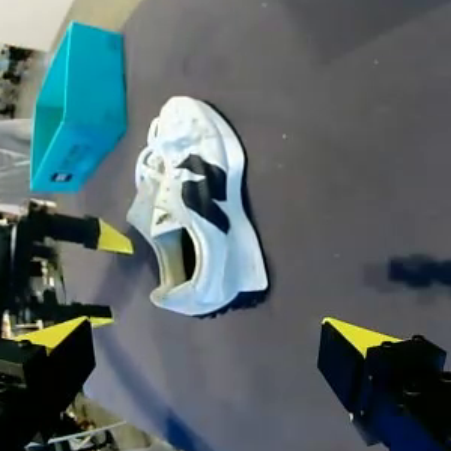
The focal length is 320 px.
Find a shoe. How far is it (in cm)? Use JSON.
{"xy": [188, 211], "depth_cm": 32.3}
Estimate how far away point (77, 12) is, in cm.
410.7
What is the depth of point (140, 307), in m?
0.570
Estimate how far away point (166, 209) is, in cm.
32.3
